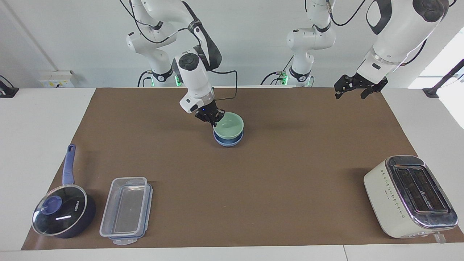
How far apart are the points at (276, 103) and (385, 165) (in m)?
0.567
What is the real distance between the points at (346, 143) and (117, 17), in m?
1.636
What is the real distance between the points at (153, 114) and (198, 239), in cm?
63.2
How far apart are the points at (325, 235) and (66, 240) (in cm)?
92.3
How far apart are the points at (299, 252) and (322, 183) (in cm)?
29.1
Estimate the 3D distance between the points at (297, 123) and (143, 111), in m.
0.785
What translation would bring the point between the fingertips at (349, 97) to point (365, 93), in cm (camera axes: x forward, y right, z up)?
-2.1, 4.6, 1.0
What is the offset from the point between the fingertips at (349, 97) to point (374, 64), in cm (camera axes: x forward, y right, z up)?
-19.6, -3.8, 5.8
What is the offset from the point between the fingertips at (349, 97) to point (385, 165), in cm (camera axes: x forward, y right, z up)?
1.6, 13.9, -24.4
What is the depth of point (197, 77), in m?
0.720
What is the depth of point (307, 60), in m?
1.217
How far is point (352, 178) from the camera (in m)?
0.944
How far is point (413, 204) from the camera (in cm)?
70.6
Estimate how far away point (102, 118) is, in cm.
110.3
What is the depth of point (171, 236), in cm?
80.0
